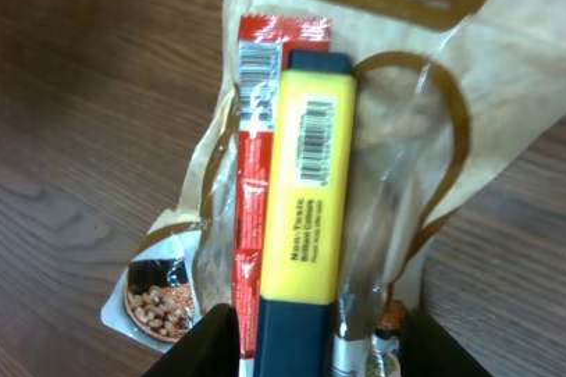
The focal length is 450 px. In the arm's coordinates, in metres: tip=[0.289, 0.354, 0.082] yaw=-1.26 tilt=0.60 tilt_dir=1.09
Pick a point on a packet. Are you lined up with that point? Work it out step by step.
Packet: pixel (492, 11)
Where the gripper would land if lowered straight down: (417, 254)
Gap right in the image: about 0.027 m
Gap up in the image: about 0.081 m
Image right, in the arm's axes = (cos(yaw), sin(yaw)) = (cos(-1.26), sin(-1.26)) = (0.306, -0.952)
Image up, in the arm's axes = (-sin(yaw), cos(yaw)) = (0.952, 0.306)
Move = gap right * image right + gap up * image up = 0.027 * (0.306, -0.952) + 0.081 * (0.952, 0.306) = (0.085, -0.001) m
New position = tip + move = (0.289, 0.354) + (0.085, -0.001) = (0.374, 0.353) m
Distance to move = sqrt(0.085^2 + (-0.001)^2) = 0.085 m
Lined up (within 0.02 m)? 0.085 >= 0.02, so no
